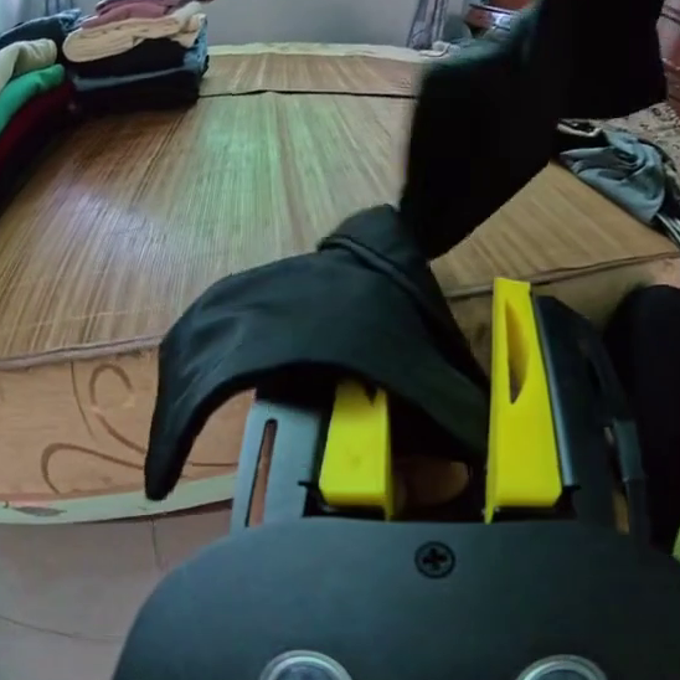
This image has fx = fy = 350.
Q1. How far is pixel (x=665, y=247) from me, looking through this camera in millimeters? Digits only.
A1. 491

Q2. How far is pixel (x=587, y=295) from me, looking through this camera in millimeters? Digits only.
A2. 439

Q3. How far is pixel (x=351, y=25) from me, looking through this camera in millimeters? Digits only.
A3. 2117

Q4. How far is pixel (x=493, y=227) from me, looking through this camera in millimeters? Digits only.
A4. 489

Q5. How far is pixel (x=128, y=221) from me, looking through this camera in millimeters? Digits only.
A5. 485

